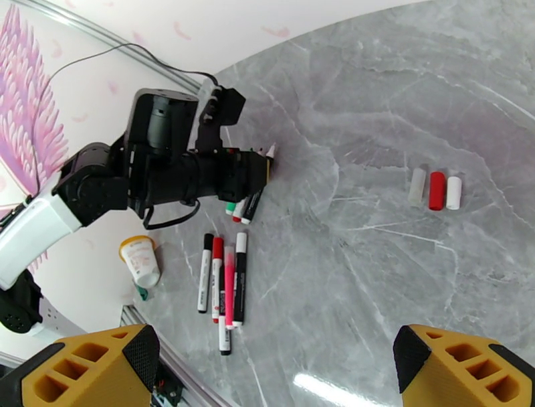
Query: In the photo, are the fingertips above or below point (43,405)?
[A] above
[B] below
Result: [A] above
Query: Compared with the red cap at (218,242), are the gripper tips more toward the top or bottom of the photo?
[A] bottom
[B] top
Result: [A] bottom
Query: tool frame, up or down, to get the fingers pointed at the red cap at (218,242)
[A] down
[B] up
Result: [A] down
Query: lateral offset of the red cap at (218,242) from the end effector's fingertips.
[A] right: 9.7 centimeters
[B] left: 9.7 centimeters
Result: [B] left: 9.7 centimeters
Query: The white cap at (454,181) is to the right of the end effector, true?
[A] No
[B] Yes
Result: [B] Yes
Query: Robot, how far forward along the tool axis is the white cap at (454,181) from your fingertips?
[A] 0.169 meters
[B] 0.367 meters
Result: [A] 0.169 meters
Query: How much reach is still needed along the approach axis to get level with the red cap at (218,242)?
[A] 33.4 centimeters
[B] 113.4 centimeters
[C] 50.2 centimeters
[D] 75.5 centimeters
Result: [A] 33.4 centimeters
